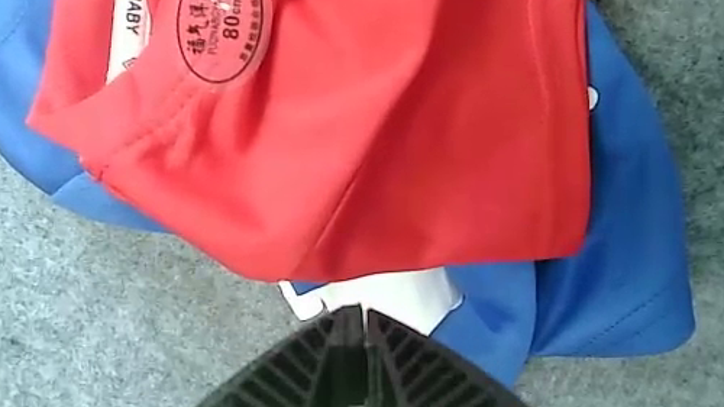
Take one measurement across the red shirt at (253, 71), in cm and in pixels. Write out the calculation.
True span ~ 15.3 cm
Edge pixels: (44, 71), (585, 71)
Apparent span = 585 - 44 = 541 px
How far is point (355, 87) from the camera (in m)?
0.16
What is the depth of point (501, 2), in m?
0.19
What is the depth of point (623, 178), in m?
0.21
